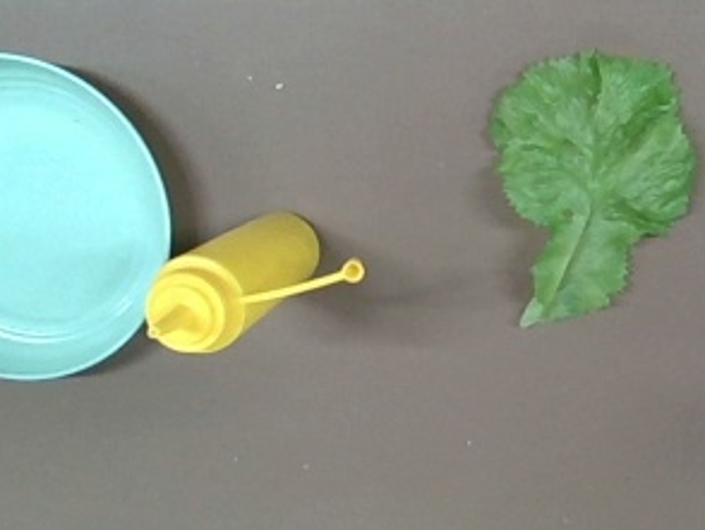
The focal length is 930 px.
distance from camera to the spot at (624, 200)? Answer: 522 mm
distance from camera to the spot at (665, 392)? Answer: 554 mm
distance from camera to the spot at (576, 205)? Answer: 523 mm
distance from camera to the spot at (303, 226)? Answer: 564 mm
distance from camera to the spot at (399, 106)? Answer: 553 mm
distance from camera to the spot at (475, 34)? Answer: 534 mm
